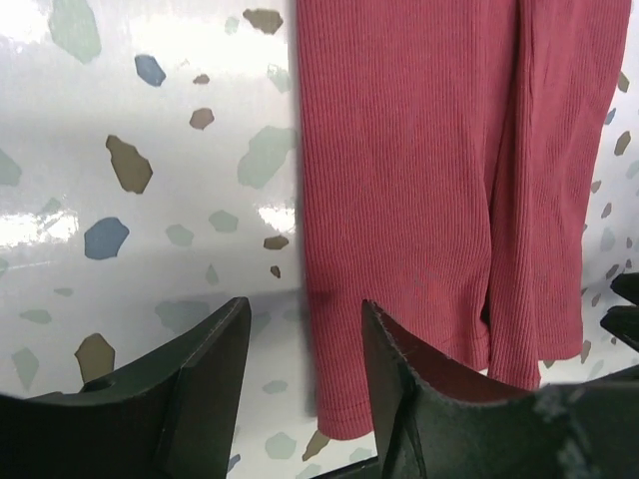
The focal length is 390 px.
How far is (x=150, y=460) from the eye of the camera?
0.063 meters

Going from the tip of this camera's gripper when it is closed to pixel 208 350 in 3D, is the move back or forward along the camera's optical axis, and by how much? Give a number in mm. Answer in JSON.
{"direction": "back", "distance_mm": 55}

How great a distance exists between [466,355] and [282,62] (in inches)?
6.66

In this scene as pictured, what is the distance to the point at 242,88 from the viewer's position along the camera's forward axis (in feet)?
0.442

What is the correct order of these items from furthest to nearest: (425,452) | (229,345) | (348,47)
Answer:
(348,47), (229,345), (425,452)

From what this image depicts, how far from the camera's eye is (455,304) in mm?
198

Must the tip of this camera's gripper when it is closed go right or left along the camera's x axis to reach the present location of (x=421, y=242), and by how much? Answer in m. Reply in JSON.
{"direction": "right", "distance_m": 0.052}

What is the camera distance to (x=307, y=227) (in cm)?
15.5

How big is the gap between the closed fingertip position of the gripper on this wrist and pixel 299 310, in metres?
0.022

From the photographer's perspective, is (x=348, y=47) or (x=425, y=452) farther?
(x=348, y=47)

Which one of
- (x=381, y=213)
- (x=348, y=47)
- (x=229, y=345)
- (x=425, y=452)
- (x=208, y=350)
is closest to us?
(x=425, y=452)

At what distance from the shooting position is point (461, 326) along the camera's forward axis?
20.3cm

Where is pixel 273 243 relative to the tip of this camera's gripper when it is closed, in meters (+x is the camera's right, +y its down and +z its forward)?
(-0.013, -0.024, 0.008)

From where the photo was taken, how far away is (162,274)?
14.1 cm

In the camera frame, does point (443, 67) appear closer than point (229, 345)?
No

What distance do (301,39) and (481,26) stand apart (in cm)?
8.2

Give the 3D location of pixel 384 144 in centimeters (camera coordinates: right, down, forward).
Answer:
(2.5, -4.1, 16.2)

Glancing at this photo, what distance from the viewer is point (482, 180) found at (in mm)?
179

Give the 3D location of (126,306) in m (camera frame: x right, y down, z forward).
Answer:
(-0.071, 0.023, 0.138)

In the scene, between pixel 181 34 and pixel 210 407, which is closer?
pixel 210 407

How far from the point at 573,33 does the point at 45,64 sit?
218mm

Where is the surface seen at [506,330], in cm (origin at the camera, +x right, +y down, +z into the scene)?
(9.4, 4.6, 20.1)

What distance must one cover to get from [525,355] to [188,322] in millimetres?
164

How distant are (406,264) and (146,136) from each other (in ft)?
0.383

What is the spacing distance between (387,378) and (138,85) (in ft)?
0.374

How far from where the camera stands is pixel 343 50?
145mm

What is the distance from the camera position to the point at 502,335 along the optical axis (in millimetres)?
202
